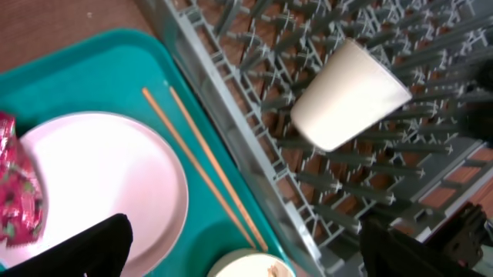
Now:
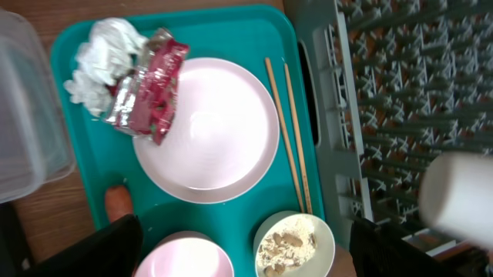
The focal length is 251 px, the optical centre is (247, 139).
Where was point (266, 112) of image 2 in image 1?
[163, 151]
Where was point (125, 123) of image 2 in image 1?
out of view
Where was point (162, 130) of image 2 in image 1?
[28, 224]
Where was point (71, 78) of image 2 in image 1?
out of view
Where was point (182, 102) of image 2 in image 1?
[54, 176]
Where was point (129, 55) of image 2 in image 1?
out of view
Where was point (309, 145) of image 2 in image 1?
[230, 169]
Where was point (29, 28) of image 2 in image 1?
out of view
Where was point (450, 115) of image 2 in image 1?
hidden
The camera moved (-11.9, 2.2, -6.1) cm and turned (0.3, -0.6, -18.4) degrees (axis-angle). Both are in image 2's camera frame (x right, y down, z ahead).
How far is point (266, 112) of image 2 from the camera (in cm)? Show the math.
Same point in image 1: (163, 151)
Lens distortion: small
Corrected for the turn = (163, 151) rotated by (-0.3, 0.6, 18.4) degrees = (166, 126)
Parallax in x = 166 − 266 = -100 px
Pixels from centre = 166 − 247 = -81 px
Depth = (focal length × move right − pixels from centre × move ahead) ÷ parallax = (251 × (-11.9) − (-81) × (-6.1)) ÷ (-100) = (-2986.9 − 494.1) ÷ (-100) = -3481 ÷ (-100) = 34.8 cm
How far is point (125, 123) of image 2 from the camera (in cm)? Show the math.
Same point in image 1: out of view, so can't triangulate
Depth by eye ≈ 27.5 cm
